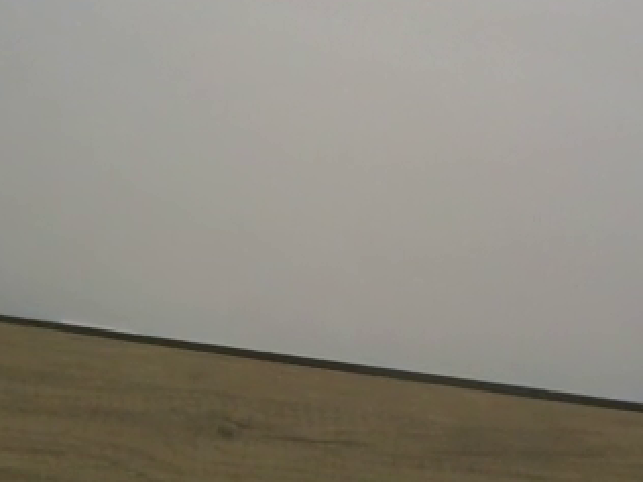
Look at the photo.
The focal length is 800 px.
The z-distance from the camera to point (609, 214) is 656 mm.
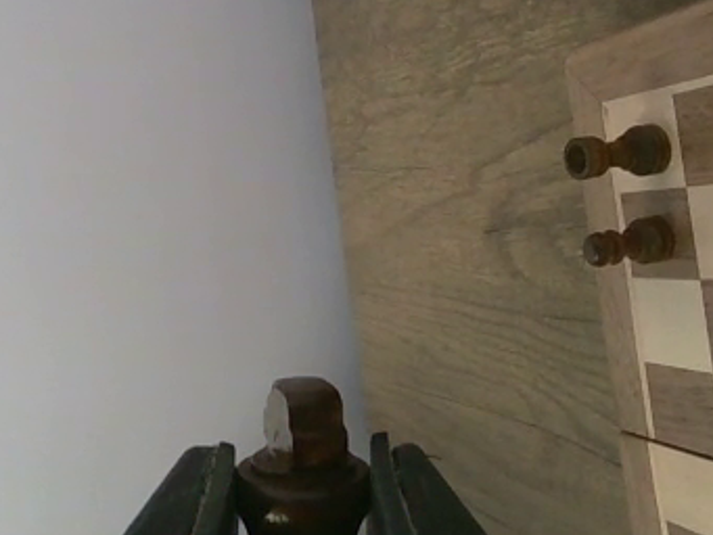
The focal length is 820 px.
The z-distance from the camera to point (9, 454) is 590 mm.
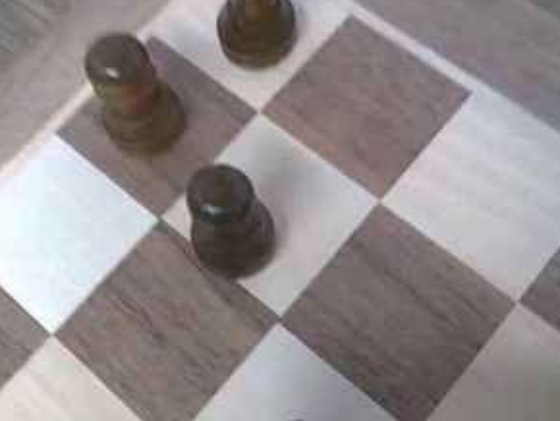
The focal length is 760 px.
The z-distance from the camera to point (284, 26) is 153 mm.
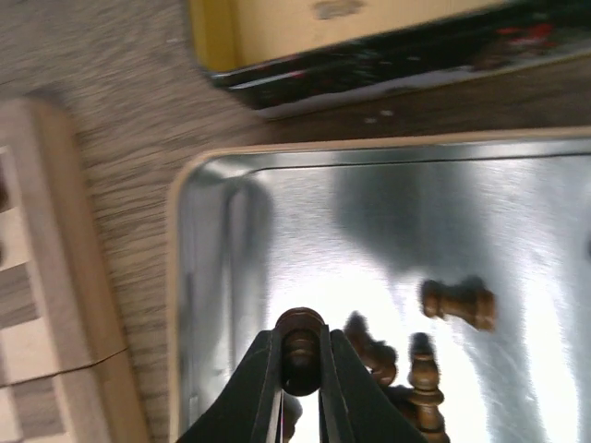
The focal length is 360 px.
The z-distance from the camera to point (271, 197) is 174 mm.
